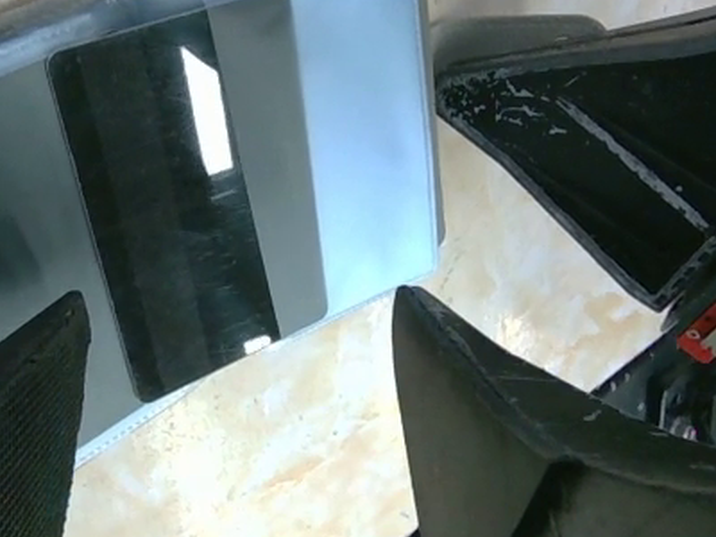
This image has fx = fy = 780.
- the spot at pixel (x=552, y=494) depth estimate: 76 millimetres
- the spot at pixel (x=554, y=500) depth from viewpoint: 76 millimetres
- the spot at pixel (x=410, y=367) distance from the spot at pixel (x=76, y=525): 113 millimetres
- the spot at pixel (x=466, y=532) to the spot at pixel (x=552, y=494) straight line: 30 millimetres
